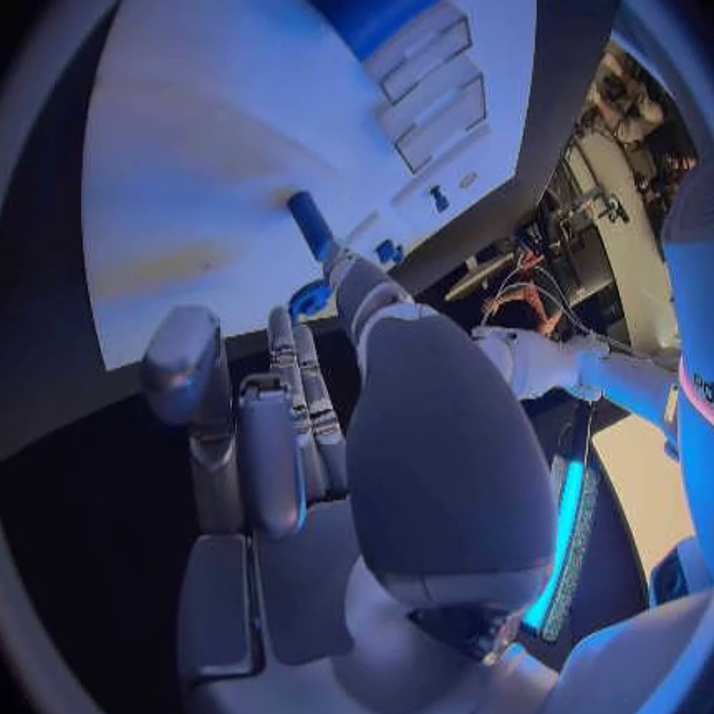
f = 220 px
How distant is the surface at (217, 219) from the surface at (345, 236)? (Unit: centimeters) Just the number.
13.3
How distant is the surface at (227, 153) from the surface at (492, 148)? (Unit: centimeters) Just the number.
24.7
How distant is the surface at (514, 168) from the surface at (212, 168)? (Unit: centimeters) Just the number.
35.7
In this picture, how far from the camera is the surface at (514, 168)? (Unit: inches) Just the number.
8.9
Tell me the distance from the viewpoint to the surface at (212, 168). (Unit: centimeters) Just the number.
8.8
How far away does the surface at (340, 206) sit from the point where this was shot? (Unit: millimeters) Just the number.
176
